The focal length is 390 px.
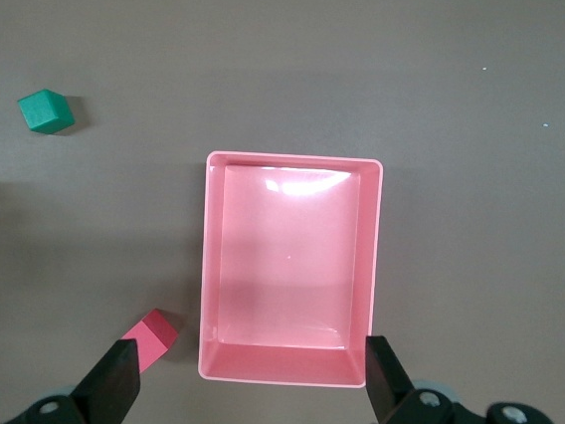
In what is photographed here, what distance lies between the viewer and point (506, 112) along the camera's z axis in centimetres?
60.5

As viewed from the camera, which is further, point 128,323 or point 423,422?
point 128,323

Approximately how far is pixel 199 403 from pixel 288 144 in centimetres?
45.6

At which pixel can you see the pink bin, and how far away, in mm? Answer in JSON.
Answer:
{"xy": [290, 262], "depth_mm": 626}

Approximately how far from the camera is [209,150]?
24.19 inches

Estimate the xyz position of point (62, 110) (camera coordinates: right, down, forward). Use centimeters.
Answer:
(-34.2, -15.7, 58.5)

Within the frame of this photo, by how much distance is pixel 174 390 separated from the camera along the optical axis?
2.123ft

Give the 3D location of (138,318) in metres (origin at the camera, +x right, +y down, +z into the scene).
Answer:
(-0.239, 0.177, 0.638)

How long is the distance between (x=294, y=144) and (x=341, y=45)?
0.172 metres

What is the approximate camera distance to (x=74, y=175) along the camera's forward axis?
620 mm

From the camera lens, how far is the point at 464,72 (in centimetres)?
60.0

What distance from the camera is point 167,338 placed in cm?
60.0

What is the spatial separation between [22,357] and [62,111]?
16.45 inches

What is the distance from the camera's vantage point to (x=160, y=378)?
64.6 cm

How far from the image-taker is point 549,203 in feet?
2.019

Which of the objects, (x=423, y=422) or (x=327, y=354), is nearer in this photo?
(x=423, y=422)

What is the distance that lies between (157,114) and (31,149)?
0.713 feet

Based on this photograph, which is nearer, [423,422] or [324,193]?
[423,422]
